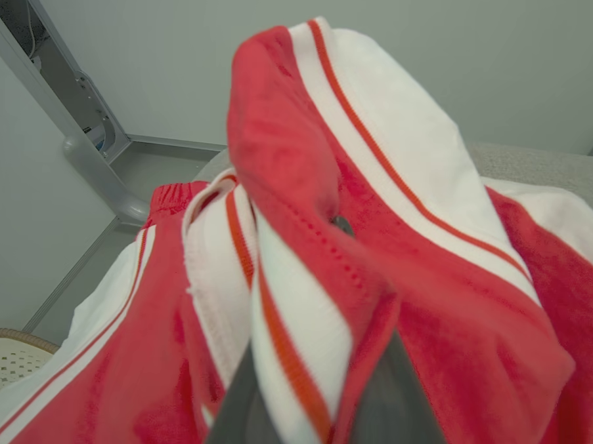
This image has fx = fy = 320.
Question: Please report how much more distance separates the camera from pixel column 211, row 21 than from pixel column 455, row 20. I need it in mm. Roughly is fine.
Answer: 107 millimetres

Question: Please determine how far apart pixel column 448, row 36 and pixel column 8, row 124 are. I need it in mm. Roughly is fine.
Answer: 583 millimetres

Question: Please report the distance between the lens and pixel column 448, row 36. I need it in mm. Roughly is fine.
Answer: 405 millimetres

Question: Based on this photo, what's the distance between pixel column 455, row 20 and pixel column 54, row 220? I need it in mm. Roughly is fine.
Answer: 637 millimetres

